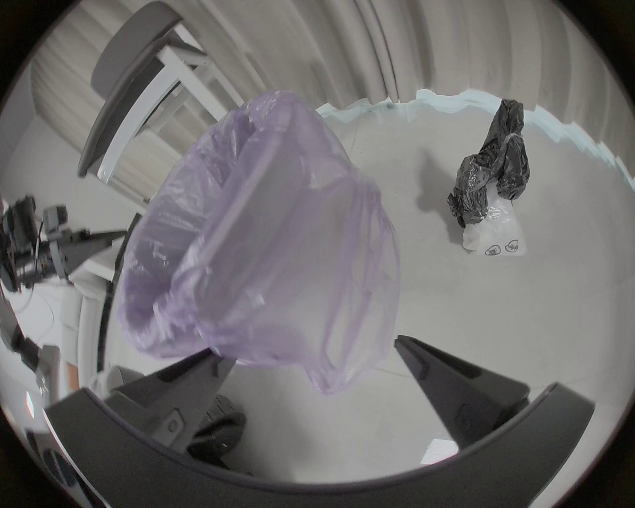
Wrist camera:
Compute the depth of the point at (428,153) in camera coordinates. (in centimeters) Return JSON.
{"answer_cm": 30.5}
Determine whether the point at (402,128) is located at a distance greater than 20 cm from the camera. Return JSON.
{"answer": true}
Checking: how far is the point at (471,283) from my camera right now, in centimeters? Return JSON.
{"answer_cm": 19.3}
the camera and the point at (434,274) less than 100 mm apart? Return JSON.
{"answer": false}
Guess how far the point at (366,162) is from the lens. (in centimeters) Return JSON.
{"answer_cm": 36.4}
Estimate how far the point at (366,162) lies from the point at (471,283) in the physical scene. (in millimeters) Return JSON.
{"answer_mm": 327}
